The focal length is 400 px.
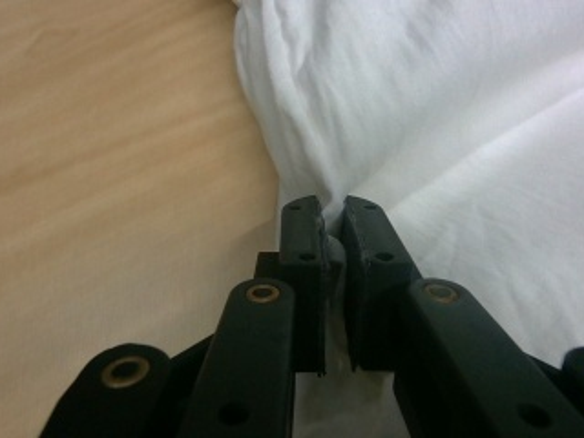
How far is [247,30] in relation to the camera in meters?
0.15

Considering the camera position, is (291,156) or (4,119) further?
(4,119)

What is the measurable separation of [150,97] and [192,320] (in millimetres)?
85

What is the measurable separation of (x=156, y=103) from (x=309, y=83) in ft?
0.19

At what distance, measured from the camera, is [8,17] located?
16.7 centimetres

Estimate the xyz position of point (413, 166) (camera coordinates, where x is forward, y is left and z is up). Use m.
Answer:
(0.116, -0.036, 0.015)

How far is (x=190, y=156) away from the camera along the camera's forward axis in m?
0.14

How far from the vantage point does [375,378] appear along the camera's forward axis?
0.286ft

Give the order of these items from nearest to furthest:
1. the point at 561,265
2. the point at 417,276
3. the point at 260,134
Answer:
the point at 417,276, the point at 561,265, the point at 260,134

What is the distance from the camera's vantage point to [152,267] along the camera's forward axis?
4.68 inches

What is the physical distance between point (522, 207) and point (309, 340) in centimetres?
6.9

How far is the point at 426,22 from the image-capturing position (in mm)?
142

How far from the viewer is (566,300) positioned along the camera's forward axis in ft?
0.31

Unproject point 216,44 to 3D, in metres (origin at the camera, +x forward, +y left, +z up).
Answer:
(0.156, 0.030, 0.069)

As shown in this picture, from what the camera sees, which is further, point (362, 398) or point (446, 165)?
point (446, 165)

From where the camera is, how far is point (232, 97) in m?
0.14

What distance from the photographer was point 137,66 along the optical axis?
0.500 ft

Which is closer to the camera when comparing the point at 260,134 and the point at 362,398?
the point at 362,398

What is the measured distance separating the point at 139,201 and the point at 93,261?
0.02 meters

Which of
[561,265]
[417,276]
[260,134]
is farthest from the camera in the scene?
[260,134]

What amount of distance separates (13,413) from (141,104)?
10.3cm

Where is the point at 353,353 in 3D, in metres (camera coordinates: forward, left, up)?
(0.085, -0.013, -0.029)

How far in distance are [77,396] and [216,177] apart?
0.281ft
